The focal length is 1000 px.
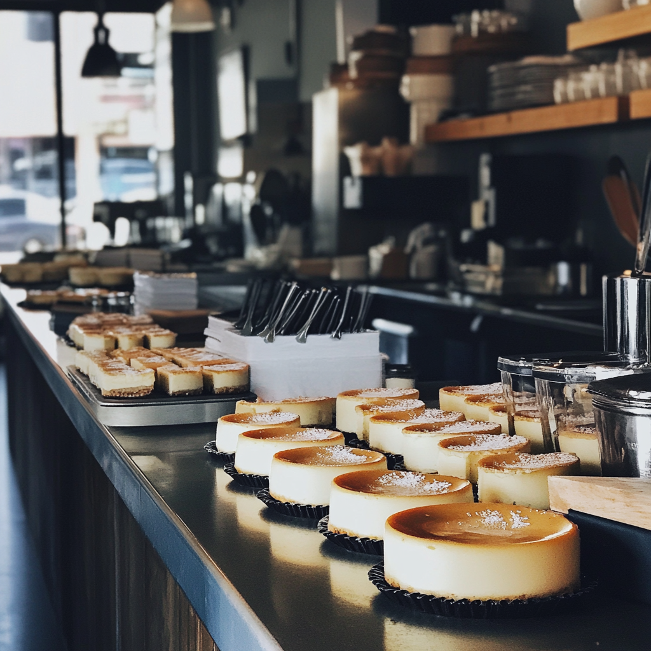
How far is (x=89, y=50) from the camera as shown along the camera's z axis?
23.5 feet

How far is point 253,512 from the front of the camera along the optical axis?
1220mm

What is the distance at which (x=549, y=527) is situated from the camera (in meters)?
0.95

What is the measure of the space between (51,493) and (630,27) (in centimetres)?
264

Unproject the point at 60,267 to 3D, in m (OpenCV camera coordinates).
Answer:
(-1.44, -0.31, 5.46)

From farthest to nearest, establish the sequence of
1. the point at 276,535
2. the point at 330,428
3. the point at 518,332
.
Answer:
1. the point at 518,332
2. the point at 330,428
3. the point at 276,535

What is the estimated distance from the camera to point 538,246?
4840mm

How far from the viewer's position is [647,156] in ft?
14.5

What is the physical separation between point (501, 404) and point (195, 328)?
1.68 metres

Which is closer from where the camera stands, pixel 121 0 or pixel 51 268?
pixel 51 268

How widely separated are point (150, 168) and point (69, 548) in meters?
8.03

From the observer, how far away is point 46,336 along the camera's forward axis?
3.06 metres

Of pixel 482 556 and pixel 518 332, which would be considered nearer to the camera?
pixel 482 556

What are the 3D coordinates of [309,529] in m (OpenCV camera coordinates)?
(-0.02, 0.23, 1.15)

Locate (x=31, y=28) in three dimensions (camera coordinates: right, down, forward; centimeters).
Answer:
(-282, -285, 964)

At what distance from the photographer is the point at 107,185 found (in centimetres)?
1019

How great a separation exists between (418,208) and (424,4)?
4.44 ft

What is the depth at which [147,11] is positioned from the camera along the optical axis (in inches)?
402

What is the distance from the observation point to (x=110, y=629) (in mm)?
2105

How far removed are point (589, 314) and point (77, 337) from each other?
2102mm

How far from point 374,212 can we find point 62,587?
3777 mm

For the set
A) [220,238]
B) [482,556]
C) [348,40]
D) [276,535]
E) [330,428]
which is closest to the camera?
[482,556]
